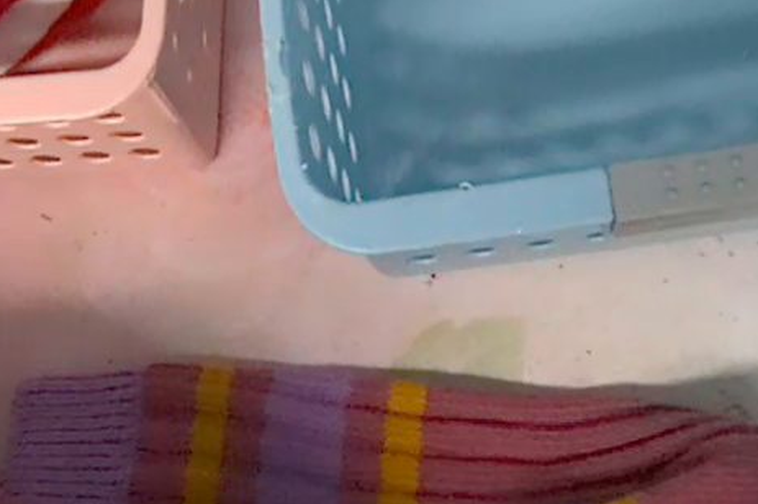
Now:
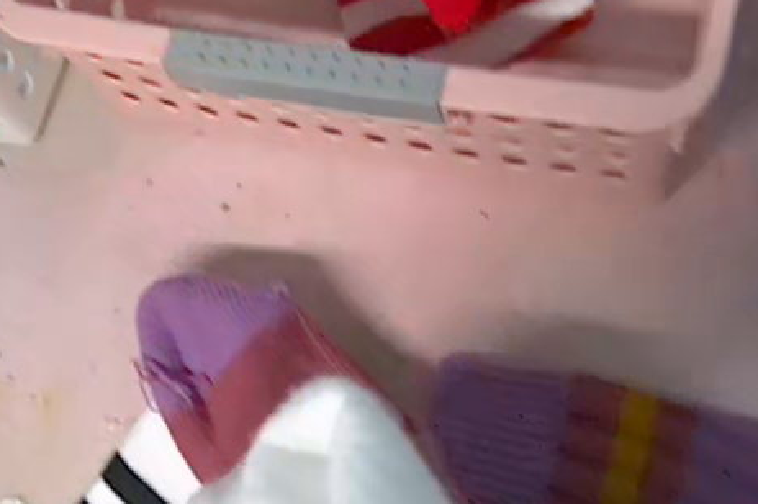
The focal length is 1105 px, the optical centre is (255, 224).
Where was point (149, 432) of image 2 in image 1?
out of view
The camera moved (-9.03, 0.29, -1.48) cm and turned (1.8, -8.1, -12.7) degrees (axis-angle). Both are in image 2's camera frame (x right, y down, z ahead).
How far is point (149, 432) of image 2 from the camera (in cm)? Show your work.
Same point in image 1: out of view, so can't triangulate
Depth ≈ 36.0 cm
